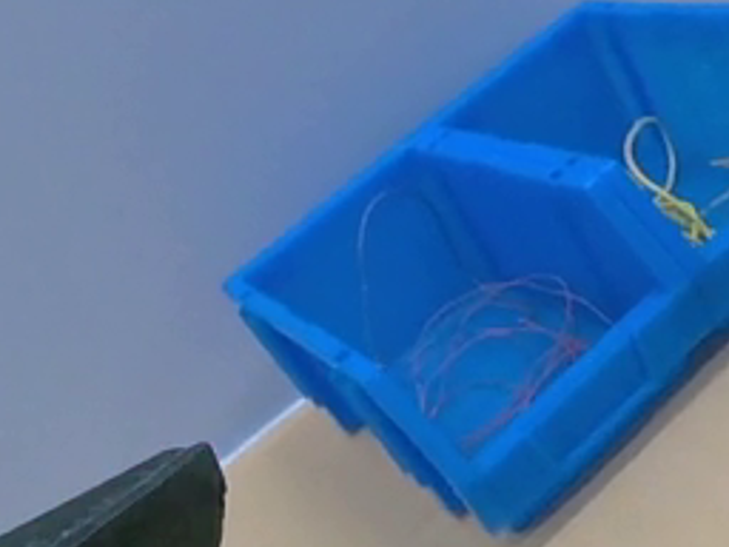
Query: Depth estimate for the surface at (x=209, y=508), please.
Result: The camera is 152mm from the surface at (x=209, y=508).
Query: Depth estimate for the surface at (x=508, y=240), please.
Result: The camera is 664mm from the surface at (x=508, y=240).
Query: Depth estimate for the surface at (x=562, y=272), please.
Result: The camera is 623mm from the surface at (x=562, y=272).
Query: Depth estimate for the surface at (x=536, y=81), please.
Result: The camera is 719mm from the surface at (x=536, y=81).
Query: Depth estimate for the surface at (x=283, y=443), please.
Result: The camera is 718mm from the surface at (x=283, y=443).
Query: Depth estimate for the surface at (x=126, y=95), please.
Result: The camera is 671mm from the surface at (x=126, y=95).
